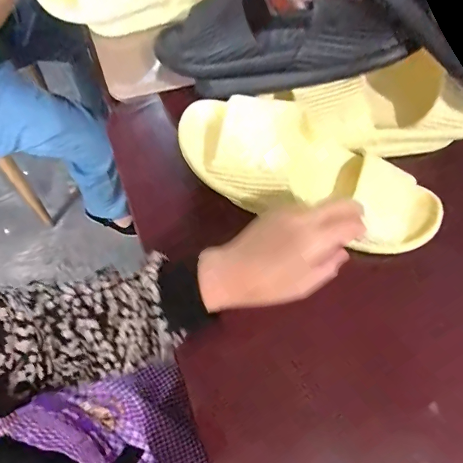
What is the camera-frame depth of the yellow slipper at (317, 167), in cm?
41.2
